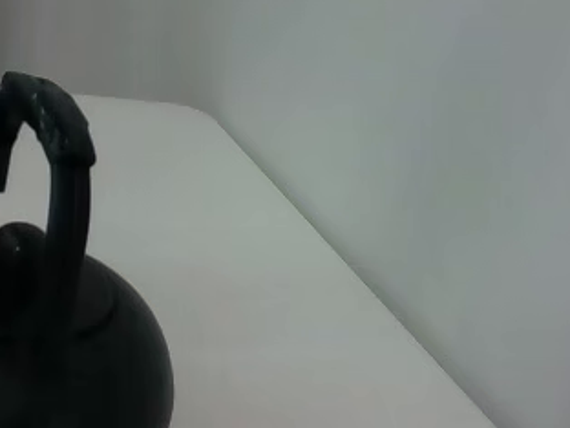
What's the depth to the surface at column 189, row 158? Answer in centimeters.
74.8 centimeters
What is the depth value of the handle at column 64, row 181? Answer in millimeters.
322 millimeters
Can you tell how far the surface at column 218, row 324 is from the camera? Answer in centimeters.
55.7 centimeters
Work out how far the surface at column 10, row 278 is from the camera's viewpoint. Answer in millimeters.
351 millimeters
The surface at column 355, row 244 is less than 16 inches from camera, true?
no
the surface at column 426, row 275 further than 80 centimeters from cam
no
